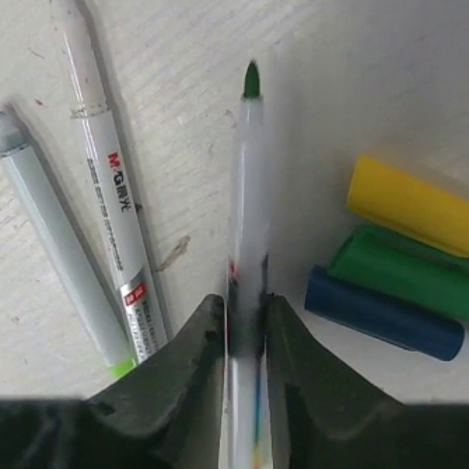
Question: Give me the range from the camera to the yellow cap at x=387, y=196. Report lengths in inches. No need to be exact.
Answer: Roughly 5 inches.

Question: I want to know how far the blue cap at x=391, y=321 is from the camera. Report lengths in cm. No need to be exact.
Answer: The blue cap at x=391, y=321 sits about 13 centimeters away.

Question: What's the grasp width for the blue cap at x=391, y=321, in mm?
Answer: About 10 millimeters.

